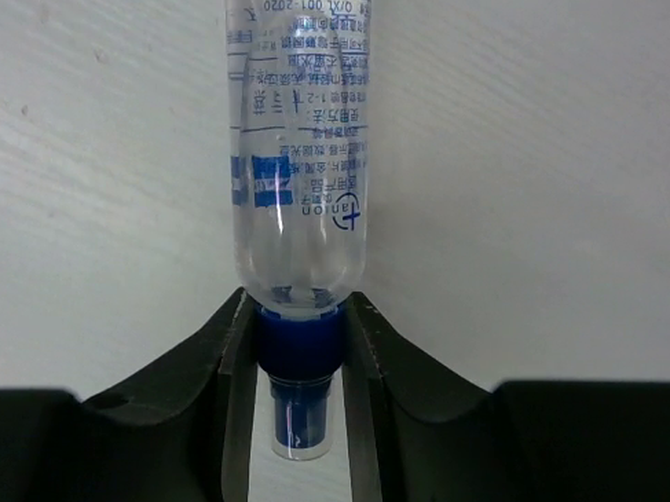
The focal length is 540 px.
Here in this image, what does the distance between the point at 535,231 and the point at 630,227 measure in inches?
1.06

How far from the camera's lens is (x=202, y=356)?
0.094 meters

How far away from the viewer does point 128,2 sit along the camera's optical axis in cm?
13.1

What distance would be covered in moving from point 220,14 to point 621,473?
13.2cm

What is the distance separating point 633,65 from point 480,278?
0.226 ft

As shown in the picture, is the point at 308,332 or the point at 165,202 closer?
the point at 308,332

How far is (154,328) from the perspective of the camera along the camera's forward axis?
0.538 ft

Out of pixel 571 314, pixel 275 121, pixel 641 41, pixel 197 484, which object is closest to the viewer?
pixel 197 484

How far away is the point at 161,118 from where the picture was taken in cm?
14.2

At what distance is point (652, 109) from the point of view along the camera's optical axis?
0.482 ft

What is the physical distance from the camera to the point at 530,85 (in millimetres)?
143

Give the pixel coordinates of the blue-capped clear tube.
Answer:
(297,105)

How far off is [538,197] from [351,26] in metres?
0.074

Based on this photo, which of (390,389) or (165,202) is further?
(165,202)

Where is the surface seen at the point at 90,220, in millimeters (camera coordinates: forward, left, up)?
(151, 70, 9)

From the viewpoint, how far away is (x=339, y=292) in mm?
127

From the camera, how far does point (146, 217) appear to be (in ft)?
0.497

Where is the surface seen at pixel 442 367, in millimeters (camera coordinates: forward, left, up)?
(93, -18, -19)
